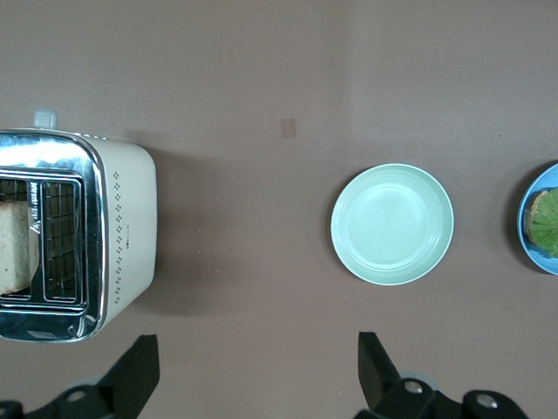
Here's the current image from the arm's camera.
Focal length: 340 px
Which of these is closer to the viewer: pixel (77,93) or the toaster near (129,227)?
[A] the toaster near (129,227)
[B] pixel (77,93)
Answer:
A
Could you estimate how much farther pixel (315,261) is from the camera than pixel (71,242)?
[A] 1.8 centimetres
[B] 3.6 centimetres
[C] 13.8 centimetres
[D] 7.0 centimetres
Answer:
C
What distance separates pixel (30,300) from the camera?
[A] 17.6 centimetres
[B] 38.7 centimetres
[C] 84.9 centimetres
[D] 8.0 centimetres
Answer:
B
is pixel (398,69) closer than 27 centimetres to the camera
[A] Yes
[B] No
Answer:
B
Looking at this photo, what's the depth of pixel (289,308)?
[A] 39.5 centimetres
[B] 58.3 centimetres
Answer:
B
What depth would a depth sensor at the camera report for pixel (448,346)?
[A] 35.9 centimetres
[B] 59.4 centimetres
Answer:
B
